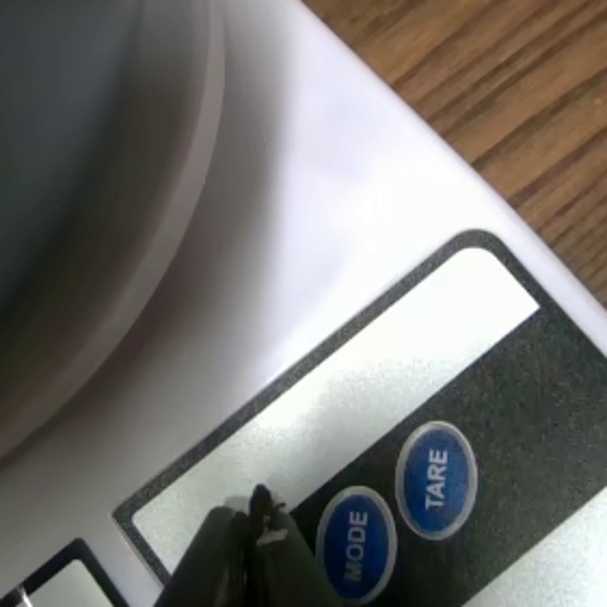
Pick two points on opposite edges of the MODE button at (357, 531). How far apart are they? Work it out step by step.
Physical size: about 1.6 cm
Edges: (357, 487), (357, 605)
Apparent size = 605 - 487 = 118 px
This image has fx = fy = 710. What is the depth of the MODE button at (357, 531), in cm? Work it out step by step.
Distance from the camera = focal length * physical size / apparent size = 710 * 1.6 / 118 = 9.6 cm
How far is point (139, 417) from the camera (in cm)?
10.3
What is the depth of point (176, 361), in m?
0.10
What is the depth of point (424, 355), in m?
0.10
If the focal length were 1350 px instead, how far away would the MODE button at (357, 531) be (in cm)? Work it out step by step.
Distance from the camera = focal length * physical size / apparent size = 1350 * 1.6 / 118 = 18.3 cm
